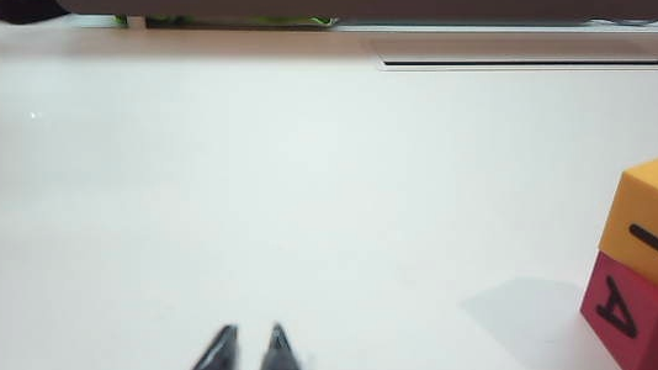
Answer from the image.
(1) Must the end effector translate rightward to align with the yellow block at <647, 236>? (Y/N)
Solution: Y
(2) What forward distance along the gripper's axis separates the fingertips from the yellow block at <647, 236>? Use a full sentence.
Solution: The yellow block at <647, 236> lies ahead of the gripper tips, along the gripper axis, by 15.4 cm.
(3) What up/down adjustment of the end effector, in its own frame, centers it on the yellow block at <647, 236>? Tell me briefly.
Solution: It's 10.5 cm down in the gripper's frame.
